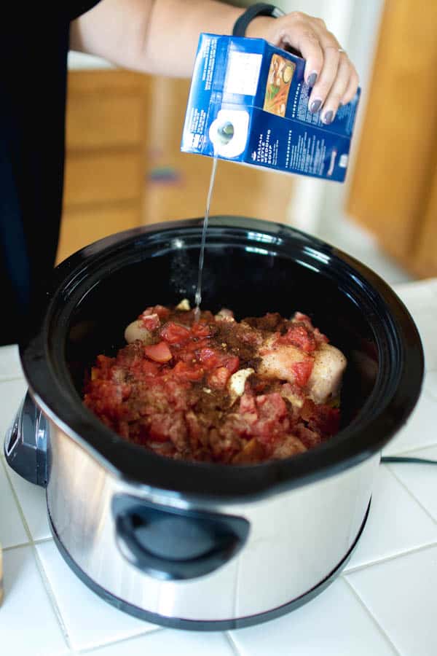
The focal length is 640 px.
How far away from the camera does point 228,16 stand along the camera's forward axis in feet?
3.87

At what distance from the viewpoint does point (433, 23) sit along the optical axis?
2566 millimetres

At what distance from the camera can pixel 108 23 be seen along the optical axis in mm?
1227

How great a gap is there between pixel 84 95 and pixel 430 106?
4.65 ft

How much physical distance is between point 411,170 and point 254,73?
2229 millimetres

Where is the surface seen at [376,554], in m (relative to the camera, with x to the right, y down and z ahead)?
(0.20, 0.28, 0.79)

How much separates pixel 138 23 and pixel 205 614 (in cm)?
106

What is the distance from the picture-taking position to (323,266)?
93 cm

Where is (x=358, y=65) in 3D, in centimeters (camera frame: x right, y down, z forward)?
(65, -122, 299)

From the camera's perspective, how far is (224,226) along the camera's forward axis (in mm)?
965

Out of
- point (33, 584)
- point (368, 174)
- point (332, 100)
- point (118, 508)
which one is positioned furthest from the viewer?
point (368, 174)

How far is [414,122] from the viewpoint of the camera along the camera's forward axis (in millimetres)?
2760

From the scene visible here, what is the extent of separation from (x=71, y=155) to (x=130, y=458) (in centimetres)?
207

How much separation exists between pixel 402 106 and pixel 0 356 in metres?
2.34

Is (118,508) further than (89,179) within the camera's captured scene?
No

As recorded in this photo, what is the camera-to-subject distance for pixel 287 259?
3.14ft

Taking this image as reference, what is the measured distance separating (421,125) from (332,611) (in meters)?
2.44

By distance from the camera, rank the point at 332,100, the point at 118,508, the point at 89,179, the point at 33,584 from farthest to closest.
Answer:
the point at 89,179
the point at 332,100
the point at 33,584
the point at 118,508

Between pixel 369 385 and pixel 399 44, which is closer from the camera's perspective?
pixel 369 385

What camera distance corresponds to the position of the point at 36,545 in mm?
758

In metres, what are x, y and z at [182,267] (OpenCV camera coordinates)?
(-0.05, -0.09, 0.97)

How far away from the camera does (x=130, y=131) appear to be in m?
2.46

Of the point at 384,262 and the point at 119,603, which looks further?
the point at 384,262
